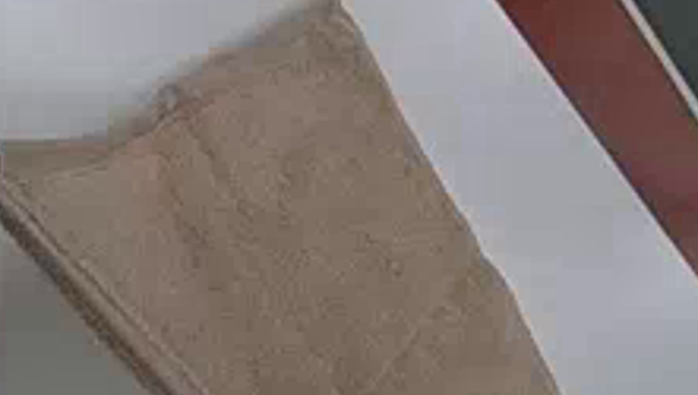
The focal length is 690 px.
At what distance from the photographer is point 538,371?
474mm

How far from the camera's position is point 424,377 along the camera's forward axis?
40.0cm

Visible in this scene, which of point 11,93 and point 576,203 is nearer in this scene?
point 11,93

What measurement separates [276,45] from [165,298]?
0.160m

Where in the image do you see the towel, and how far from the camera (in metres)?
(295,241), 0.353 metres

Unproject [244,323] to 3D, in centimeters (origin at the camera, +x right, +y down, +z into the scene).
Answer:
(-5.1, 6.0, 32.6)

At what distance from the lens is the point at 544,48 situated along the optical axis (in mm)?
2442

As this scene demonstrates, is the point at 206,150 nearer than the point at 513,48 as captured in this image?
Yes

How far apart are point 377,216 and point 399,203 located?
0.072 feet

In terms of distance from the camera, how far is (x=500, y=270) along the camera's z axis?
0.481 meters

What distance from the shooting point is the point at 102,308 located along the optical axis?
0.262 meters

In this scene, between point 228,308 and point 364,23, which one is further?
point 364,23

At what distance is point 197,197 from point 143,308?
0.196ft

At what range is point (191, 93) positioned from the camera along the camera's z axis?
330mm

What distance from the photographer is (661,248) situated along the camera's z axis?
2.169 feet

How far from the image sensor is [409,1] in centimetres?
48.3

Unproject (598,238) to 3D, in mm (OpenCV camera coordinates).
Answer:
(192, 32, 585)

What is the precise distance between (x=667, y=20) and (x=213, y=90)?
3425mm
